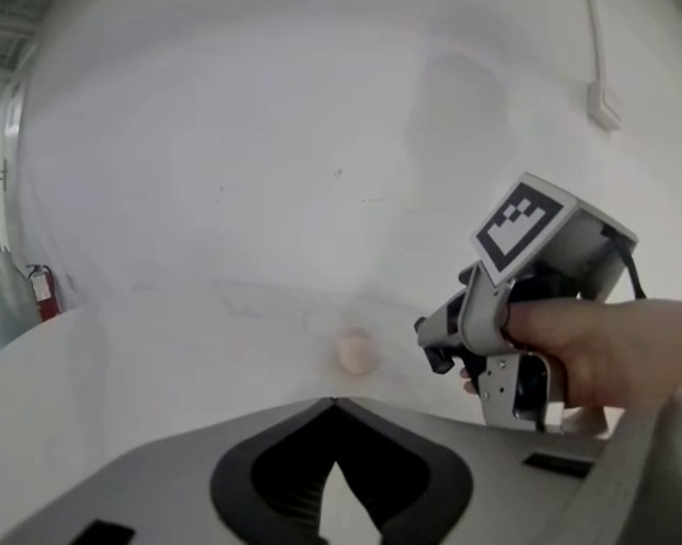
Q1. The small round beige puff located at (x=354, y=351): less than 100 millimetres from camera?
A1. no

Q2. Work out how far point (x=256, y=120) is from the camera's viewpoint.
A2. 363 millimetres

Q3. From where this photo was taken, how far away is point (x=436, y=200)?
A3. 374 millimetres

Q4. Is point (x=289, y=265) farther from the camera than point (x=382, y=325), or is it the other way around?
A4. point (x=289, y=265)

